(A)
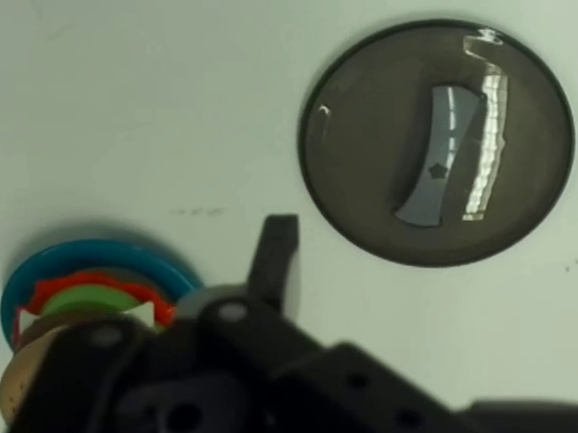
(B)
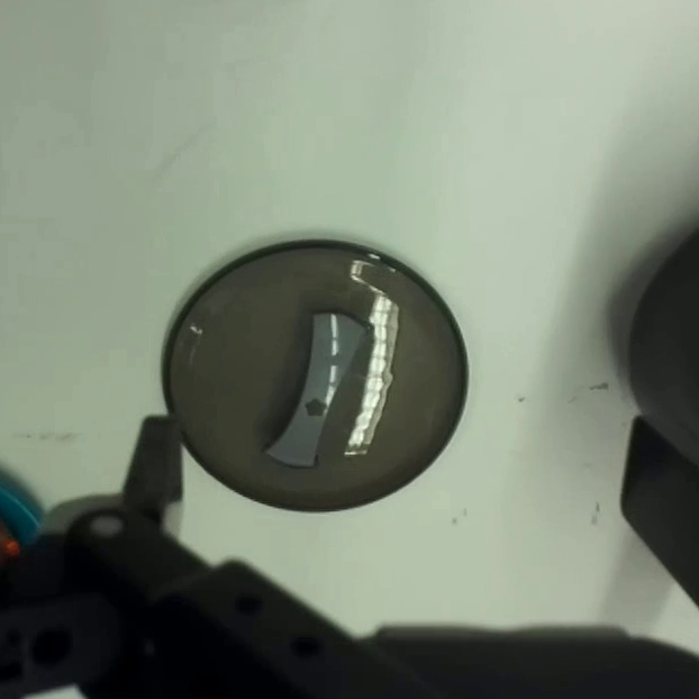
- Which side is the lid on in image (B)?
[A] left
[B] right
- A
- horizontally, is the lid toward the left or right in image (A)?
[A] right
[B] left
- A
